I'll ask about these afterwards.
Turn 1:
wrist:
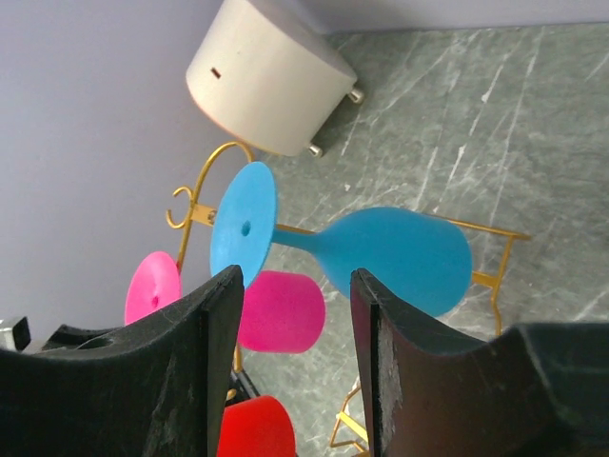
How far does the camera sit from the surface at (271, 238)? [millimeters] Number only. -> 176
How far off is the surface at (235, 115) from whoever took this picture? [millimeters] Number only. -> 562
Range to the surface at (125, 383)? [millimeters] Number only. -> 53
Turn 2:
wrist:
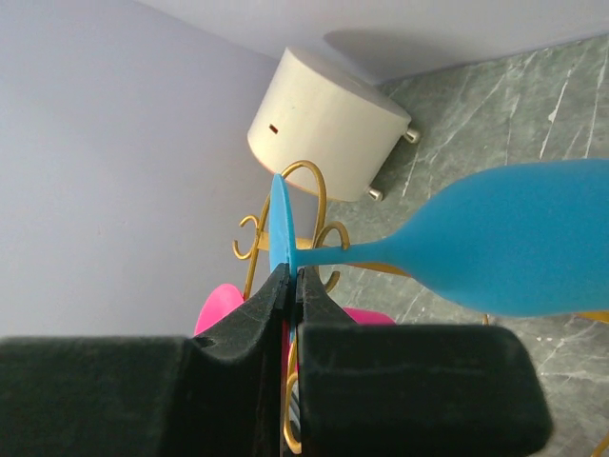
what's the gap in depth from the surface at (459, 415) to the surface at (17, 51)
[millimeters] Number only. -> 613
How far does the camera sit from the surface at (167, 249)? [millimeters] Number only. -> 811
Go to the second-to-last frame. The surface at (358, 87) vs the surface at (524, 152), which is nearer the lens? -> surface at (524, 152)
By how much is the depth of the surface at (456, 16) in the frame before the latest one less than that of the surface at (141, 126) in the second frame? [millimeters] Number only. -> 233
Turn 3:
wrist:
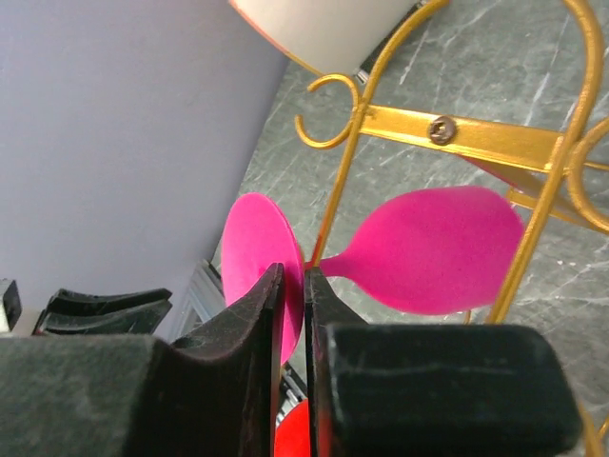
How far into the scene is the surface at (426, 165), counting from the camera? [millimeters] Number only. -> 497
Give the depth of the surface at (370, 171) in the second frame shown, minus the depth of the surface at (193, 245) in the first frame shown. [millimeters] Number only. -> -278
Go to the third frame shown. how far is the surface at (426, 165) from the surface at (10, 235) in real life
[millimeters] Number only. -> 666
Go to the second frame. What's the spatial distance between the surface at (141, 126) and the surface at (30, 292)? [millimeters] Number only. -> 390
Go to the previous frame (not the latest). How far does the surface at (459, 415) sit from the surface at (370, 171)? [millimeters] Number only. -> 624
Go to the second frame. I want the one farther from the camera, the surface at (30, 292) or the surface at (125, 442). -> surface at (30, 292)
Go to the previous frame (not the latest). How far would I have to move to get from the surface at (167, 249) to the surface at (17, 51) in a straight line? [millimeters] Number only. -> 440
